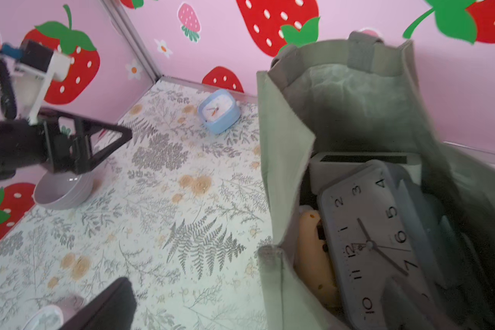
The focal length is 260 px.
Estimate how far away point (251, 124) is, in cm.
61.3
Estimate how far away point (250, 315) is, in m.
0.380
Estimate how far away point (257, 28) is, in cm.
53.9
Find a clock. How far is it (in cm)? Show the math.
Pixel: (220, 112)
Edge pixels: (203, 124), (234, 99)
Apparent size = sqrt((234 - 203)^2 + (124 - 99)^2) = 40 px
Real size: about 9.2 cm
Depth = focal length * real size / apparent size = 260 * 9.2 / 40 = 59.8 cm
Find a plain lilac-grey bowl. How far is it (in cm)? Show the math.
Pixel: (54, 192)
Edge pixels: (34, 191), (91, 190)
Apparent size = sqrt((91 - 34)^2 + (191 - 190)^2) = 57 px
Real size: about 11.8 cm
Depth = focal length * real size / apparent size = 260 * 11.8 / 57 = 53.8 cm
